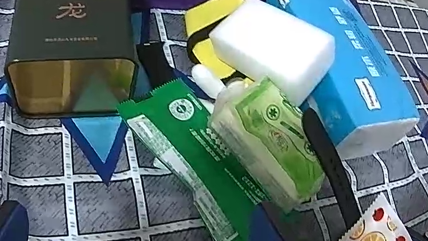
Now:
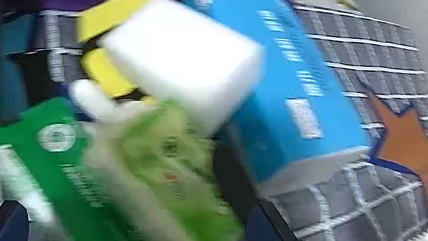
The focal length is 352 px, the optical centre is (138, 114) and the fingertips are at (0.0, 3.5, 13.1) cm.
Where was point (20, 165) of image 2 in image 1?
[154, 131]
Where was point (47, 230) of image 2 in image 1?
[180, 179]
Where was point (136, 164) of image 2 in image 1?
[249, 124]
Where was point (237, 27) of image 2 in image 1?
[313, 21]
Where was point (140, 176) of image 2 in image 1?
[253, 132]
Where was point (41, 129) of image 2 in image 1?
[170, 103]
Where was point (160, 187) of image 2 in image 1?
[268, 140]
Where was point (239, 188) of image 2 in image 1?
[323, 145]
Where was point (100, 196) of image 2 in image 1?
[221, 150]
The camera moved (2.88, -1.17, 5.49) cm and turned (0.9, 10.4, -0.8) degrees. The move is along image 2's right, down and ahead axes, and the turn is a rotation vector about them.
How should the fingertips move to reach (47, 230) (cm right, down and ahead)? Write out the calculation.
In image 1: (180, 179)
Lens distortion: too large to triangulate
Depth: about 14.6 cm
Right of the camera: about -4.0 cm
Down from the camera: about 5.1 cm
Offset = (right, down, depth) - fingertips = (-4.0, 5.1, 14.6) - (0.0, 3.5, 13.1) = (-4.0, 1.6, 1.5) cm
If I closed now, would that point be between the fingertips? no
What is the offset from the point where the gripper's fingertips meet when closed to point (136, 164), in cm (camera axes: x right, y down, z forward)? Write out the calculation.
In image 1: (249, 124)
Lens distortion: too large to triangulate
Depth: about 14.7 cm
Right of the camera = (x - centre x) * depth / focal length = (136 - 138) * 14.7 / 352 = -0.1 cm
Down from the camera = (y - centre y) * depth / focal length = (164 - 114) * 14.7 / 352 = 2.1 cm
Offset = (right, down, depth) - fingertips = (-0.1, 2.1, 14.7) - (0.0, 3.5, 13.1) = (-0.1, -1.4, 1.6) cm
If I closed now, would that point be between the fingertips? no
